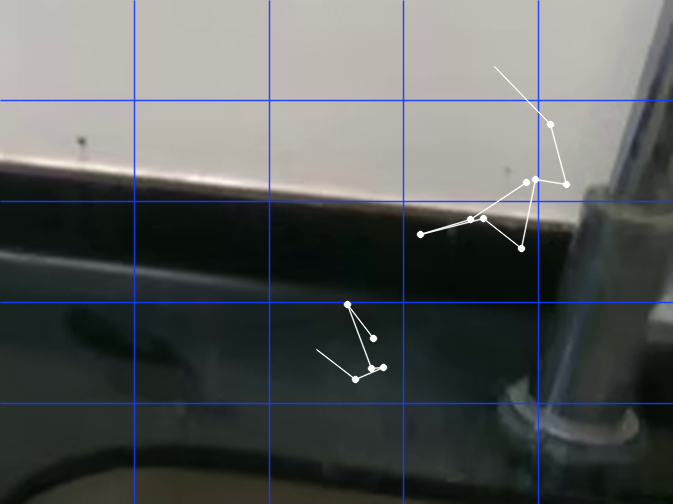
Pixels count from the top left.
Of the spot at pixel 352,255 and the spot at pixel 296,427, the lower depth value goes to the spot at pixel 296,427.
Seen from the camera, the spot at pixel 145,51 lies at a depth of 19 inches.
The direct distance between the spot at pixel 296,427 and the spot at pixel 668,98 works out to 7 inches.
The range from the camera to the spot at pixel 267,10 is 19 inches.
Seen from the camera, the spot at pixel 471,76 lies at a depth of 19 inches.
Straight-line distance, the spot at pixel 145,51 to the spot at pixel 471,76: 6 inches.
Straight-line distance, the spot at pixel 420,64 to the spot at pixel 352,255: 4 inches.
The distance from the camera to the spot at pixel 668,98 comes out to 15 inches.
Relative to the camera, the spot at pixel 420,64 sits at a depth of 19 inches.
